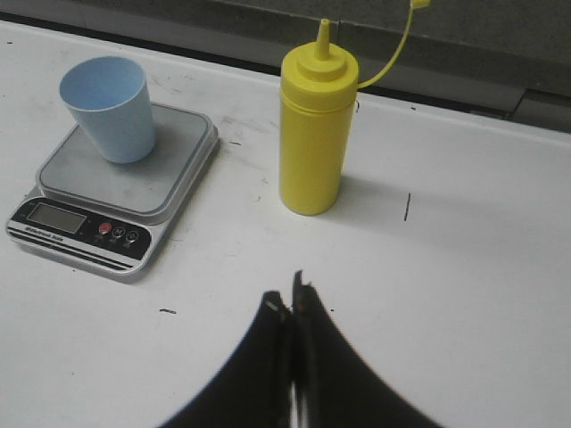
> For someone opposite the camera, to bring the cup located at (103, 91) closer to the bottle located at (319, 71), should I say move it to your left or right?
Left
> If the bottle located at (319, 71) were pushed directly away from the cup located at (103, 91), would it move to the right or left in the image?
Right
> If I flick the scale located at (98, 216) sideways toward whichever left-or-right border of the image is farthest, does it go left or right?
Right
